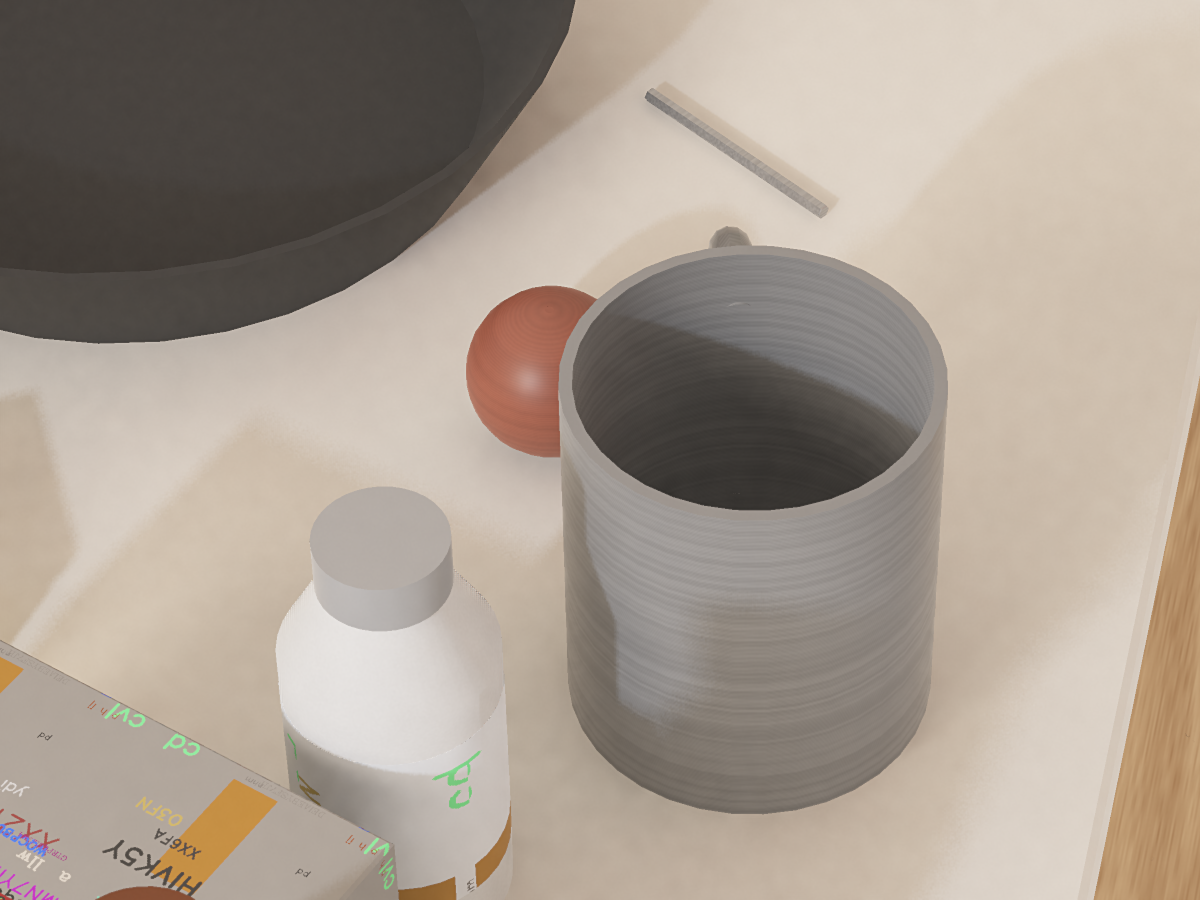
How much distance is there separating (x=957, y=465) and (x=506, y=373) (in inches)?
4.61

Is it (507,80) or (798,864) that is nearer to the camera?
(798,864)

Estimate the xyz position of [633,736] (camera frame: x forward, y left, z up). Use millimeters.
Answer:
(989, -8, -66)

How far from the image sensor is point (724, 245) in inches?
39.40

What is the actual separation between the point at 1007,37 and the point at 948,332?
0.119 metres

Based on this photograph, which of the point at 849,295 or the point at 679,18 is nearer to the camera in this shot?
the point at 849,295

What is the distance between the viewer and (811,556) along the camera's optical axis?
0.932 meters

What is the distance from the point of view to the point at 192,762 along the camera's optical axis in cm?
90.5

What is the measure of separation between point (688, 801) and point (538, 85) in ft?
0.693

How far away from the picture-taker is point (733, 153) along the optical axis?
1.148 meters

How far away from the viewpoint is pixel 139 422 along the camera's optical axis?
3.561 ft

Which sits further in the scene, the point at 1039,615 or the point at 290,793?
the point at 1039,615

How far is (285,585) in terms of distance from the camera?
1.046 meters

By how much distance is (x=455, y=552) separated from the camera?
41.43 inches

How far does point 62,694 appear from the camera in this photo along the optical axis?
36.16 inches

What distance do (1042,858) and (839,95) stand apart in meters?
0.269

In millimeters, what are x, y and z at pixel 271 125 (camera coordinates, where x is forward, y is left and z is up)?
(1157, 89, 88)
